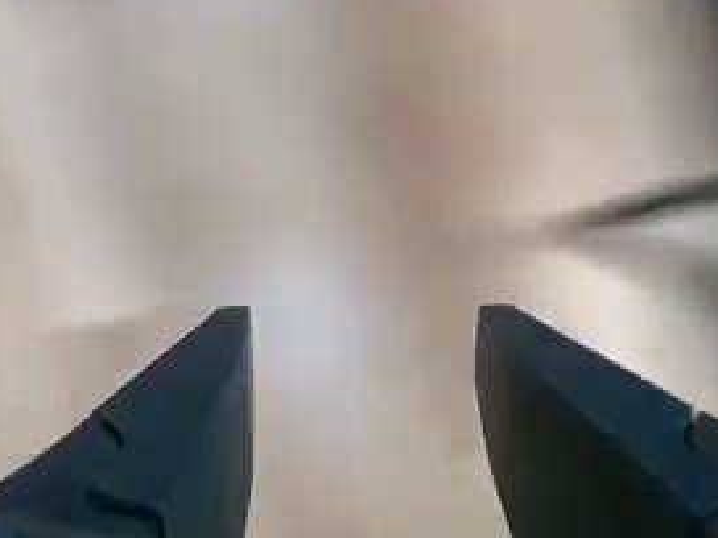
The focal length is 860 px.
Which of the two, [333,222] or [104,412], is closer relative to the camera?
[104,412]

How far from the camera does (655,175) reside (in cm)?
38.8

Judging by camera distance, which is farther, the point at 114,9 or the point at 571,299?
the point at 571,299

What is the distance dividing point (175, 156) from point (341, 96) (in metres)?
0.077

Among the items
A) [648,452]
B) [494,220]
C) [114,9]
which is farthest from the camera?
[494,220]

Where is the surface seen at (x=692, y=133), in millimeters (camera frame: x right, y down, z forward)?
(148, -61, 387)

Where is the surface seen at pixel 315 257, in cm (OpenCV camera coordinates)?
(-2.0, -0.6, 37.9)

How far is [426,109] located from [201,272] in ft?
0.400

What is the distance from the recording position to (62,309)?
0.371 meters

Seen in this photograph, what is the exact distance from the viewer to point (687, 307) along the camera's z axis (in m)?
0.400

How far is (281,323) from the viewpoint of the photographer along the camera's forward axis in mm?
382

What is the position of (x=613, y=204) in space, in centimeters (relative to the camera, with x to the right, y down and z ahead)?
(11.3, -3.0, 38.9)

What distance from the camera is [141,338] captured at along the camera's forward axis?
37.7 cm

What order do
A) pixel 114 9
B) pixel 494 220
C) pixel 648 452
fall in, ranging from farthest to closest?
pixel 494 220
pixel 114 9
pixel 648 452

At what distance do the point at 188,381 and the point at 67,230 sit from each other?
0.306 metres

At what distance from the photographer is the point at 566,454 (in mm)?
82

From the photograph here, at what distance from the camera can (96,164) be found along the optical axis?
1.189 feet

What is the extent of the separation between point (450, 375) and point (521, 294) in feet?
0.159

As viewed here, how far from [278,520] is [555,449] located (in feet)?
1.090

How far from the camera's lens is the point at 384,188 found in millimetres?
377

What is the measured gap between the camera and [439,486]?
15.84 inches

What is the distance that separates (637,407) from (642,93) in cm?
33.2

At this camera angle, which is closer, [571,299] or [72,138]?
[72,138]
